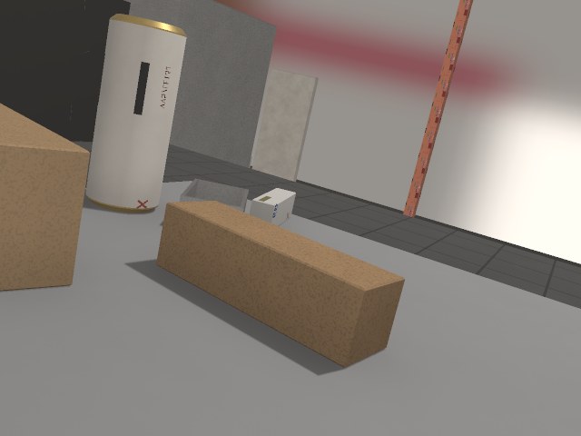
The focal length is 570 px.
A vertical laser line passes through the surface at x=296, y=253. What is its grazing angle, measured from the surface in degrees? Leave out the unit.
88
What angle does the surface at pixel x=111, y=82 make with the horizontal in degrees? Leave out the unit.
90
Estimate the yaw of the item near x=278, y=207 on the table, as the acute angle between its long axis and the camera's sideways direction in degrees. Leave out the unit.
77
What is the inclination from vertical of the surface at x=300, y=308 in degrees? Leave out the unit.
0
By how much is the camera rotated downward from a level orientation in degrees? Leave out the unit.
13
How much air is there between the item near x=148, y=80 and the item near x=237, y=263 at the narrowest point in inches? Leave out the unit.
4
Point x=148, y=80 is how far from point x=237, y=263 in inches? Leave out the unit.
7
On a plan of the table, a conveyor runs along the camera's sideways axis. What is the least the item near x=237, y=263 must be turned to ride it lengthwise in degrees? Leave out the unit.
38
